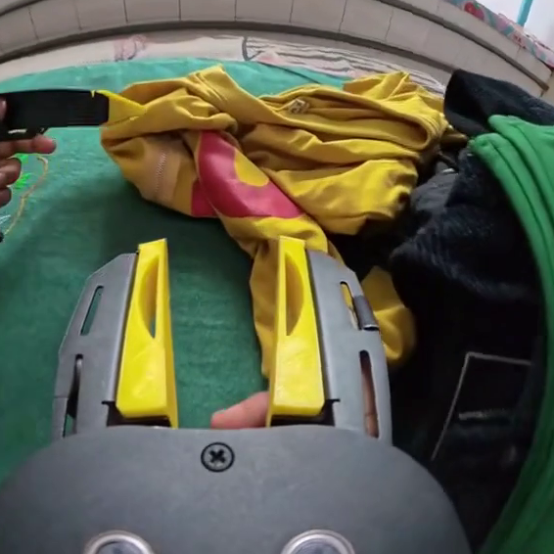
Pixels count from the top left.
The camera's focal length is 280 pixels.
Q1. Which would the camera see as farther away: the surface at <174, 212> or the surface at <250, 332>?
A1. the surface at <174, 212>

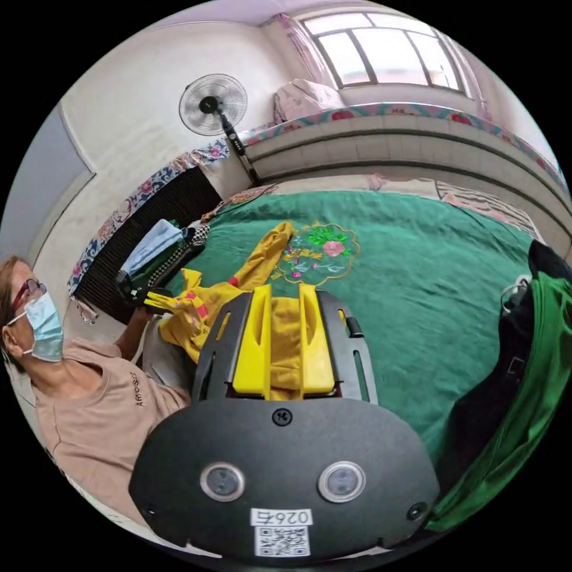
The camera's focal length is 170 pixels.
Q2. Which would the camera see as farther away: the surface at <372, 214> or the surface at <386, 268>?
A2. the surface at <372, 214>

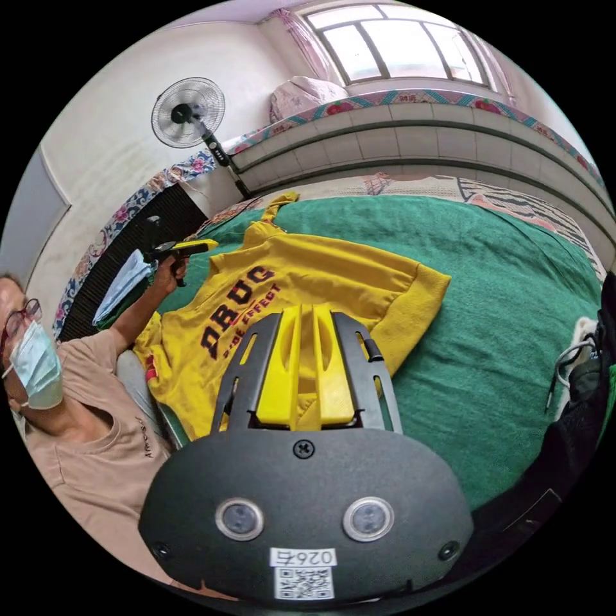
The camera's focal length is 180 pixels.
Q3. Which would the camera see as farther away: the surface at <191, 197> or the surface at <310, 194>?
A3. the surface at <191, 197>

